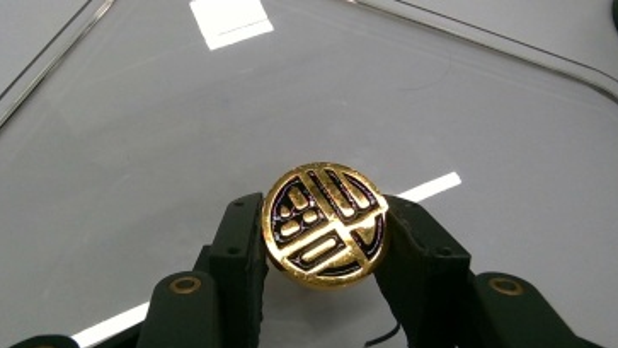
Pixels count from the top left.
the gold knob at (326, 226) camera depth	0.088 meters
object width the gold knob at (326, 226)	0.029 meters
